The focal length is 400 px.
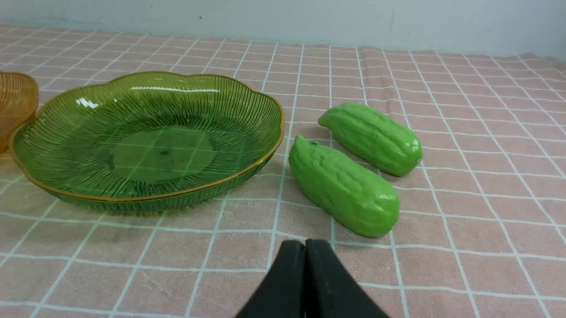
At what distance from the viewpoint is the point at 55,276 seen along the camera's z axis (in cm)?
27.7

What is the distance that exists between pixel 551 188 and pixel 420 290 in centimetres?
20.1

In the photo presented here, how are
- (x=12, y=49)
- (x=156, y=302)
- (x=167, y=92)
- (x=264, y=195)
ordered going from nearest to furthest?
1. (x=156, y=302)
2. (x=264, y=195)
3. (x=167, y=92)
4. (x=12, y=49)

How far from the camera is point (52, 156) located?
14.56 inches

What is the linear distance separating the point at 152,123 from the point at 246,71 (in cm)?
18.7

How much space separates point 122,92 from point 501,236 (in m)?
0.404

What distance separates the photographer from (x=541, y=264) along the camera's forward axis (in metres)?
0.309

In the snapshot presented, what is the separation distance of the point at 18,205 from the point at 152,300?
15.9 centimetres

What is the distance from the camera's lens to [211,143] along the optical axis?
16.84 inches

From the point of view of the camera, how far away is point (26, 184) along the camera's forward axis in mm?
353

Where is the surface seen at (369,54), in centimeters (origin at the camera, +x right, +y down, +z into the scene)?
(12.8, -18.5, 66.4)

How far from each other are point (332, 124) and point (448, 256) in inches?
7.02

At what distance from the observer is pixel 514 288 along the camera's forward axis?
0.290m

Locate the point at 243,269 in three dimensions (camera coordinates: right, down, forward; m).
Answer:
(-0.035, 0.075, 0.290)

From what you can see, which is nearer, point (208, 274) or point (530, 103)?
point (208, 274)

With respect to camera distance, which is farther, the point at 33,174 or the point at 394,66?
the point at 394,66

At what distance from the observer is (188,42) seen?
66.7 cm

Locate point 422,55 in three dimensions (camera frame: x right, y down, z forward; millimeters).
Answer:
(220, -185, 674)

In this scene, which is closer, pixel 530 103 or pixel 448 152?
pixel 448 152

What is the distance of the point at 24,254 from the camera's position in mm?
291

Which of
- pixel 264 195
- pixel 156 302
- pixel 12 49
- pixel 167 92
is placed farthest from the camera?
pixel 12 49

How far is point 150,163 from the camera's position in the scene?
39.1cm

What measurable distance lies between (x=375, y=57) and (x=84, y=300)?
0.549m
